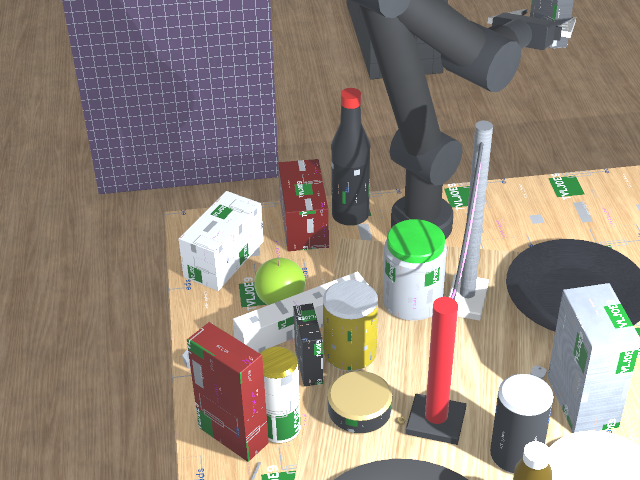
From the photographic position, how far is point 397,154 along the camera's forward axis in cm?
165.3

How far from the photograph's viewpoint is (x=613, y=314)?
1.373 meters

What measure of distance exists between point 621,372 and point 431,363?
236 mm

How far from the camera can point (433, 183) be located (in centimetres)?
163.9

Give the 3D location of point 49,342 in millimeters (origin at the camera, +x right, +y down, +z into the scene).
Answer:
(-640, 243, 2624)

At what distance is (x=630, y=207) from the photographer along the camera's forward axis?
5.867 ft

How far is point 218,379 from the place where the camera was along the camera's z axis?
1.350 meters

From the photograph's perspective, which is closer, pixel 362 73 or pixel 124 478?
pixel 124 478

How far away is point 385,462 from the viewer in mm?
1394

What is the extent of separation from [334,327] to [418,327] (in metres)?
0.166

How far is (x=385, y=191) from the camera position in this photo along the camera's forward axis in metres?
1.829

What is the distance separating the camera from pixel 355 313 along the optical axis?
146.1 centimetres

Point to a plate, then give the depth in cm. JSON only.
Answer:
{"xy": [569, 269], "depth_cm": 167.4}

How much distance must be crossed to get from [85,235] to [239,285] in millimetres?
1345

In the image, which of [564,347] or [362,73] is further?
[362,73]

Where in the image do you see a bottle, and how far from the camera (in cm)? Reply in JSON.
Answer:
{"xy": [350, 163], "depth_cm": 168.4}

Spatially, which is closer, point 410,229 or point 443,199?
point 410,229

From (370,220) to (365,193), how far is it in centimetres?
5.7

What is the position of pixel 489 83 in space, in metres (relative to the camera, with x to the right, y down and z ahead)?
(0.227, -0.210, 1.485)
